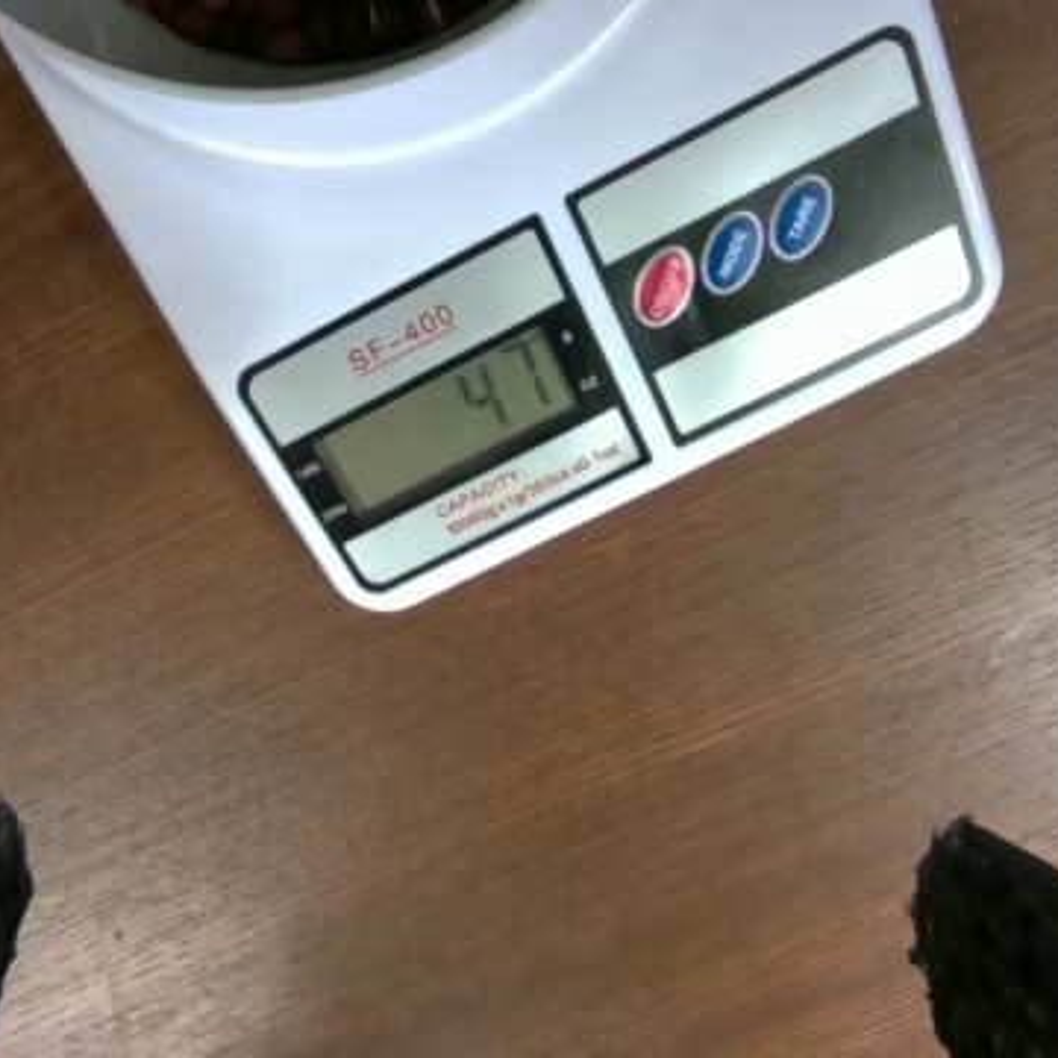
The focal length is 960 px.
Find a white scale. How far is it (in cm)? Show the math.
Position in the image: (536, 254)
Opposite edges: (163, 305), (988, 305)
Apparent size = 988 - 163 = 825 px
Physical size: about 16.4 cm
Distance = focal length * physical size / apparent size = 960 * 16.4 / 825 = 19.1 cm
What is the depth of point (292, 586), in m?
0.226
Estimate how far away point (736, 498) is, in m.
0.218
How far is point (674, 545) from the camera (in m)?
0.222
